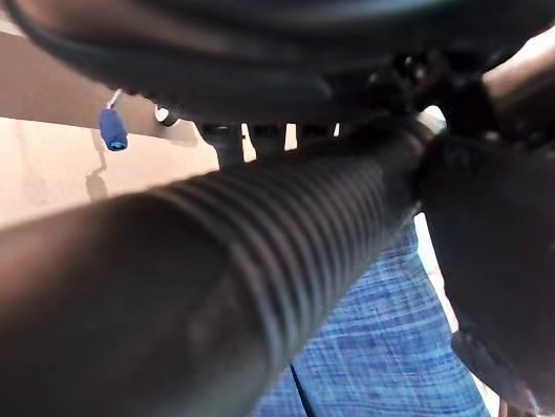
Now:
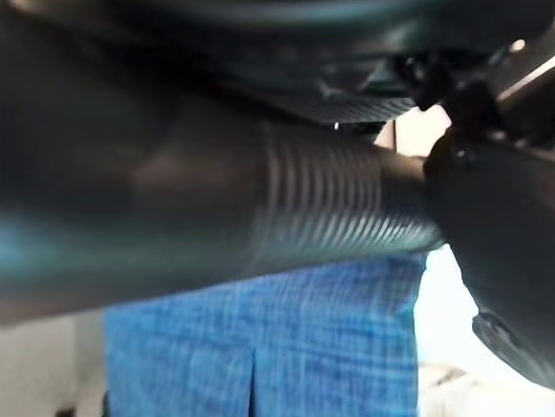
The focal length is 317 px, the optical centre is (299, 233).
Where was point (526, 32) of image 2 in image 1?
on the gripper
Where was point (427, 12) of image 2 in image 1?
on the gripper
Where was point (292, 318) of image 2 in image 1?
hidden
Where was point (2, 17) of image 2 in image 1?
on the gripper
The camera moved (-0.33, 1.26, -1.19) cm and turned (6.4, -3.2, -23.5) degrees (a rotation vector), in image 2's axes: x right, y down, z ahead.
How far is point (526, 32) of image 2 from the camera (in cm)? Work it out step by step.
Match in image 1: it moves with the camera, so can't triangulate
Depth by eye ≈ 5.1 cm
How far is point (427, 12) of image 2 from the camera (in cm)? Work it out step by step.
Match in image 1: it moves with the camera, so can't triangulate
Depth by eye ≈ 4.3 cm
